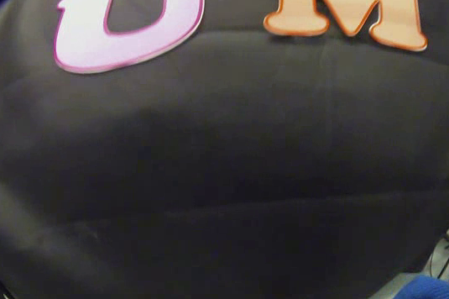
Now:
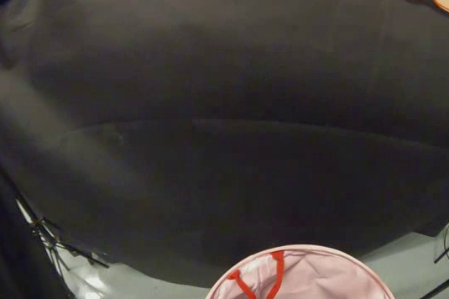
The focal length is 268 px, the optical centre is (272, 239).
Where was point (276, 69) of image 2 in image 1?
[233, 150]
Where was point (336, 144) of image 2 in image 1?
[305, 214]
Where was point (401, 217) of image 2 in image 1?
[383, 266]
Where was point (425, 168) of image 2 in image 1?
[395, 216]
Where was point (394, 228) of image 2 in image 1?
[378, 278]
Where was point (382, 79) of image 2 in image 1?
[336, 140]
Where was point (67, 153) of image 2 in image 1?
[45, 249]
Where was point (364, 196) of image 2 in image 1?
[343, 256]
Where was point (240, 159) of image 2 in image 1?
[215, 244]
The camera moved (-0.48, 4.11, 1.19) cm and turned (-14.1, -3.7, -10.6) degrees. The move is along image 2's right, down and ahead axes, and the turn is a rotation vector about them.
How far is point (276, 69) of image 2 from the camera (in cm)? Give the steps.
Same point in image 1: (233, 150)
Lens distortion: too large to triangulate
Estimated depth ≈ 35.0 cm
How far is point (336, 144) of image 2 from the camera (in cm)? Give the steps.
Same point in image 1: (305, 214)
Lens distortion: too large to triangulate
Estimated depth ≈ 47.5 cm
